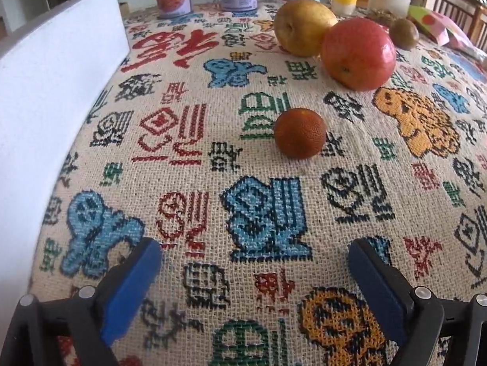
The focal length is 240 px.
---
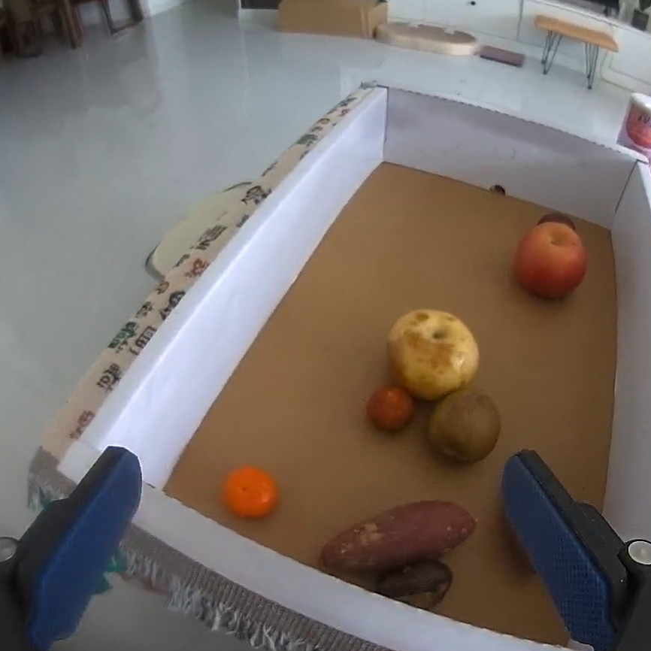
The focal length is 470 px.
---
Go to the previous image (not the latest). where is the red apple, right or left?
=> Right
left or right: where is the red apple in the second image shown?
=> Right
